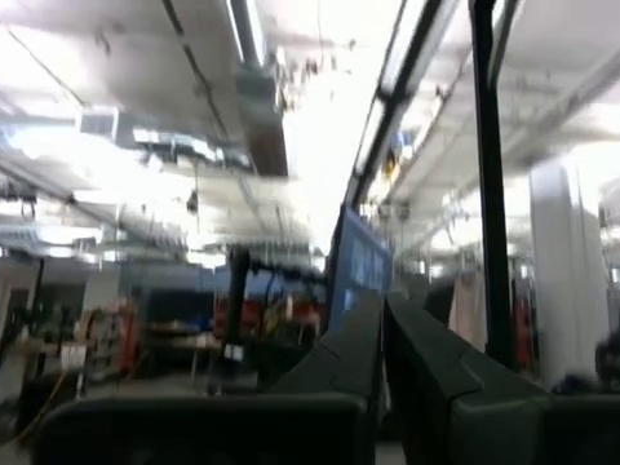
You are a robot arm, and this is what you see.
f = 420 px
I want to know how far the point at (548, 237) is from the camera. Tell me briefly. Close to 3.38 m.
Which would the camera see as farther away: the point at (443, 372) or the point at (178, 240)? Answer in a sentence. The point at (178, 240) sits farther back.
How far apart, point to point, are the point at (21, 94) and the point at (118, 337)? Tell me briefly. Roughly 2.51 m in a straight line.
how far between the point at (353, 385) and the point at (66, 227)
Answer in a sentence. It comes to 5.62 m.
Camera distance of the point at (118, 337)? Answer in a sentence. The point at (118, 337) sits about 4.64 m away.
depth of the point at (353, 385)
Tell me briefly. Roughly 0.06 m from the viewpoint.
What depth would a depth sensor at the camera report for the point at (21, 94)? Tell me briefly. About 3.48 m.
